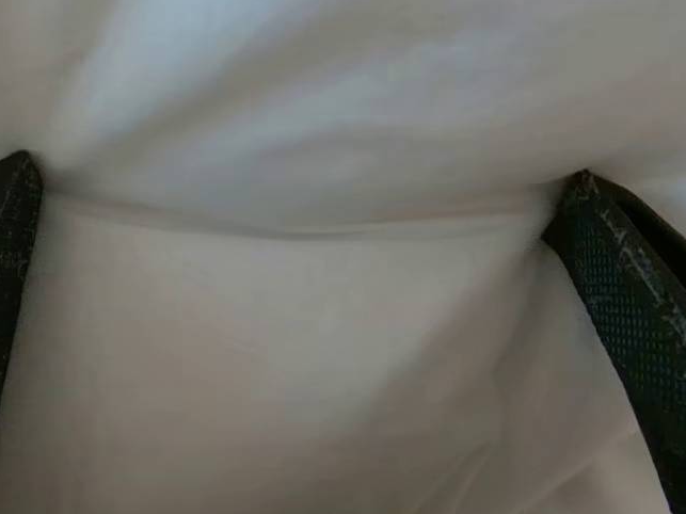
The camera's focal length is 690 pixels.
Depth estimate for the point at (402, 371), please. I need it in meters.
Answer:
0.128 m.
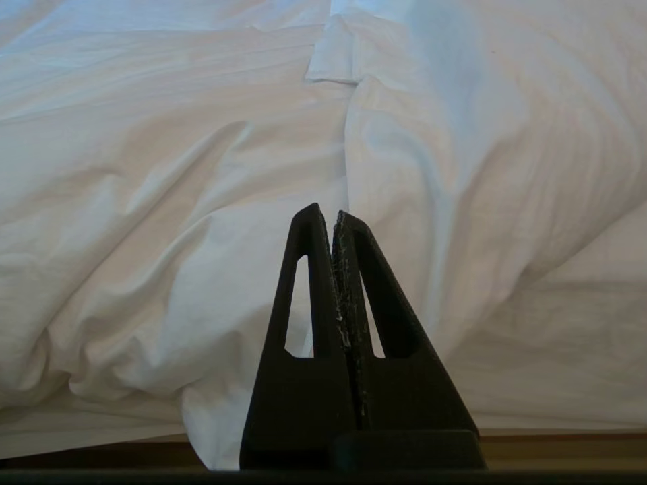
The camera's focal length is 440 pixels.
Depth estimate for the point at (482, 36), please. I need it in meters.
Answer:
0.358 m.
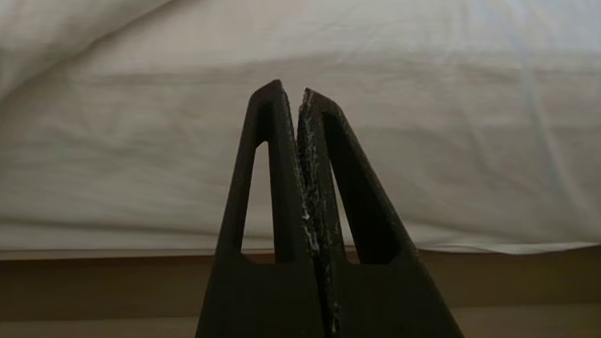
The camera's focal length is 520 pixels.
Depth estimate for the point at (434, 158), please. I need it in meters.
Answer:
0.465 m.
